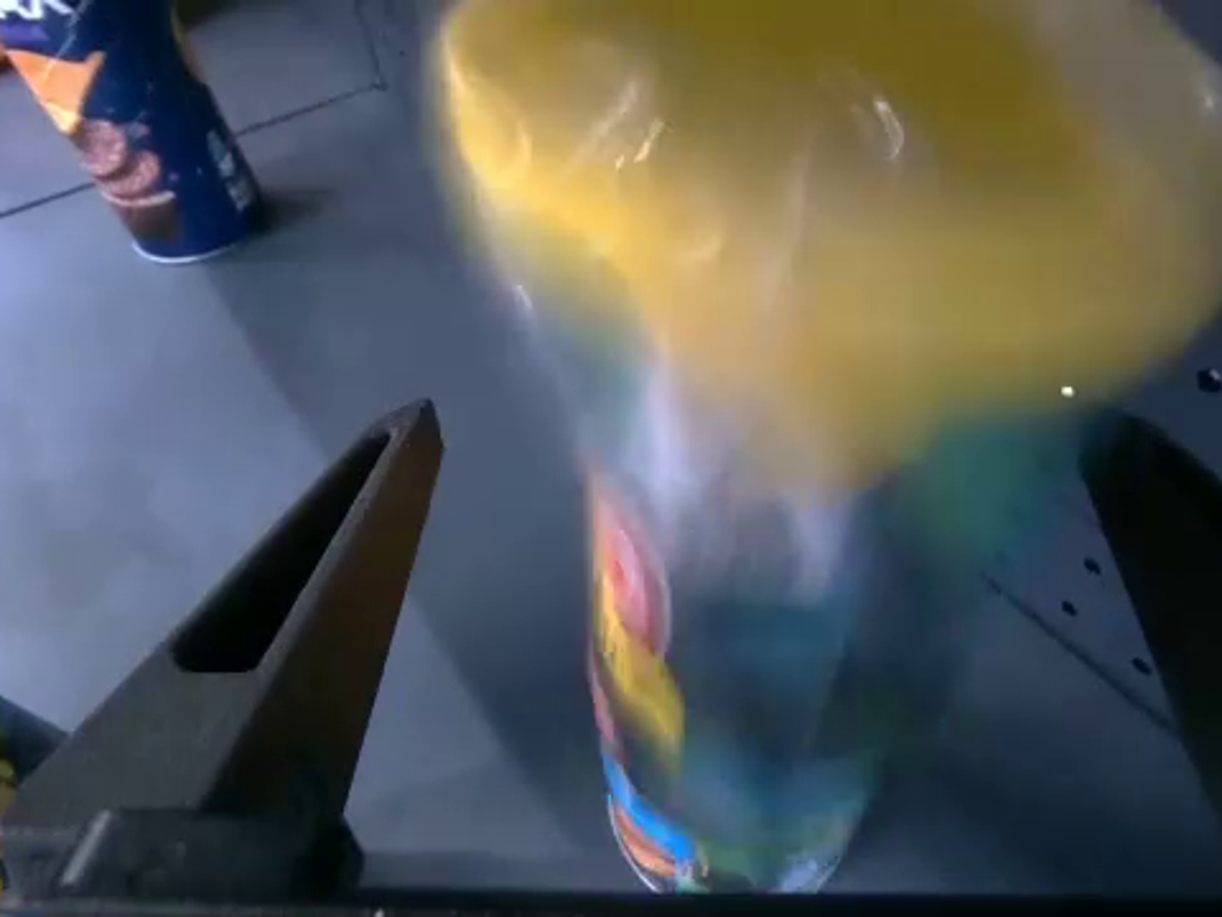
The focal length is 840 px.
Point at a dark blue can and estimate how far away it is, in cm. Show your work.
Pixel: (103, 59)
Opposite edges: (75, 142), (195, 61)
Span in the image = sqrt((195 - 75)^2 + (142 - 61)^2) = 145 px
True span: about 6.0 cm
Depth = focal length * true span / span in the image = 840 * 6.0 / 145 = 34.8 cm
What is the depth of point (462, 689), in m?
0.252
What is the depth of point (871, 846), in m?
0.219
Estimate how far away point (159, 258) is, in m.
0.400
